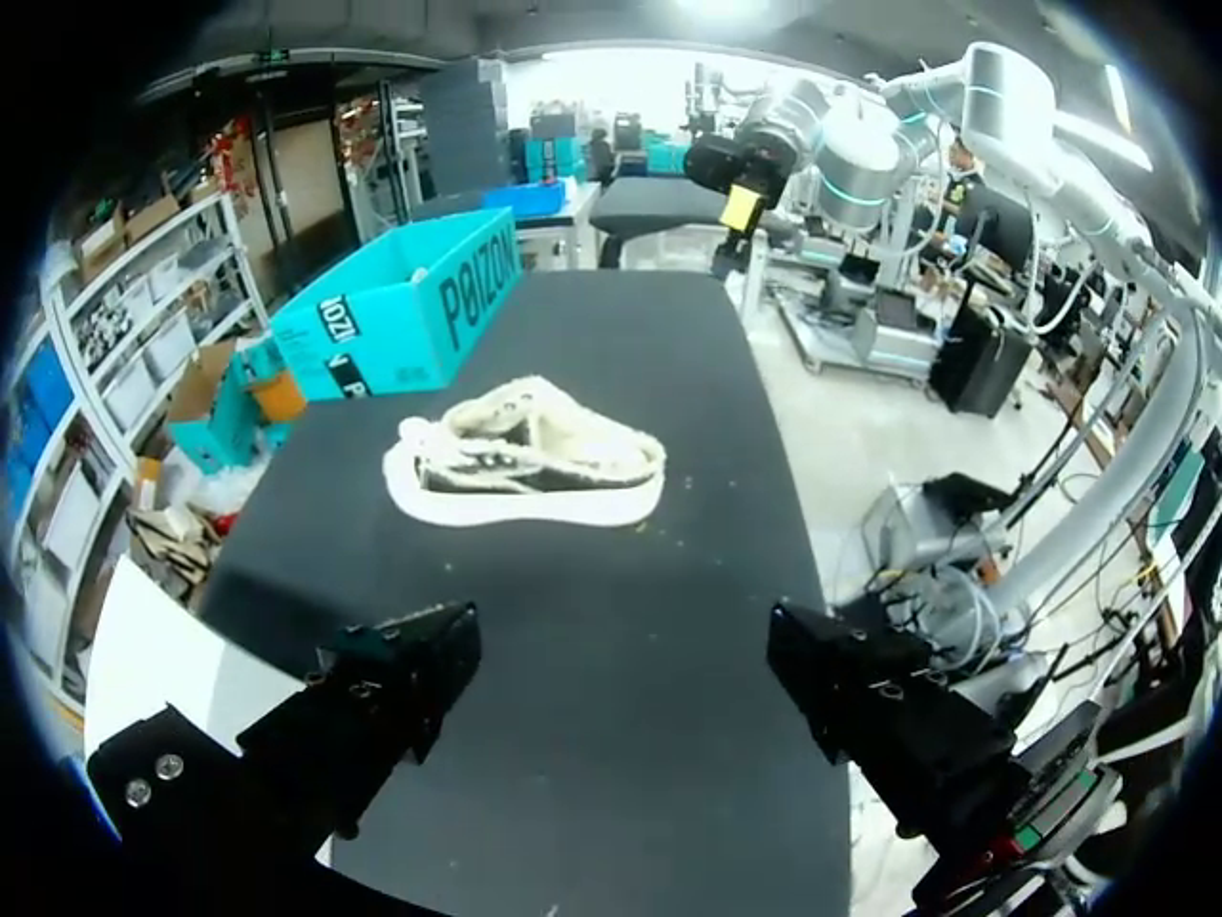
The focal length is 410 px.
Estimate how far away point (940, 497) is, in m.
0.820
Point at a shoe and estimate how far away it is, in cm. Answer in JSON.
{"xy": [510, 453], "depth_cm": 28.8}
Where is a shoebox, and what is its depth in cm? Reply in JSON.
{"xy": [392, 319], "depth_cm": 40.3}
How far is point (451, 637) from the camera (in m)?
0.085
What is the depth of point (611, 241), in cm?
123.0
